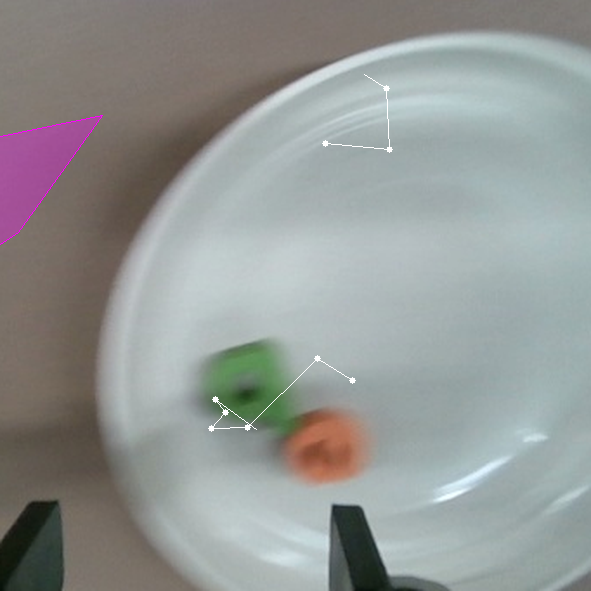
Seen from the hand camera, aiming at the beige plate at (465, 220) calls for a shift up.
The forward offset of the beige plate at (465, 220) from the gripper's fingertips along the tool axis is 0.055 meters.
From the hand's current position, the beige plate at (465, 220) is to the right.
